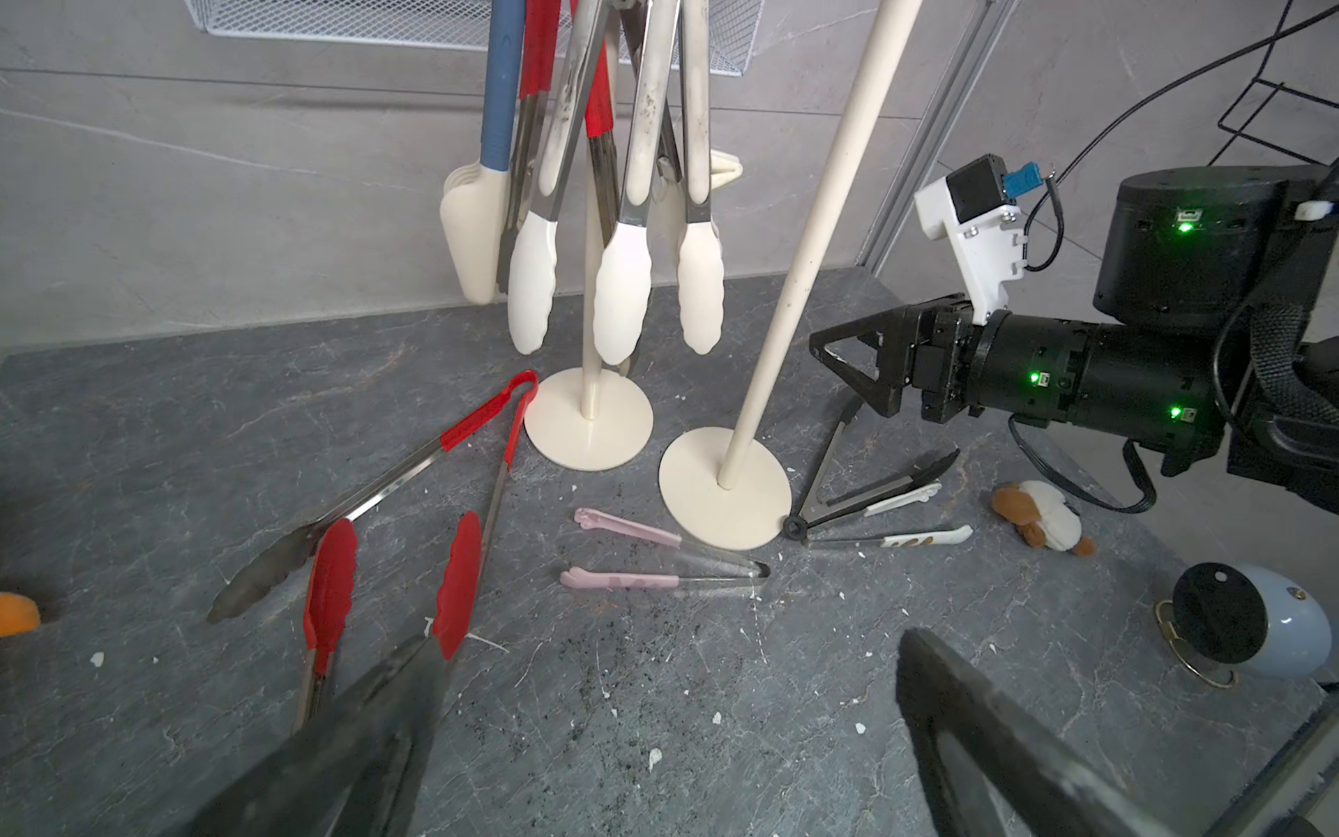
[request] Does the toy at 1029,503 have a width larger than 11 cm? Yes or no?
[reply] no
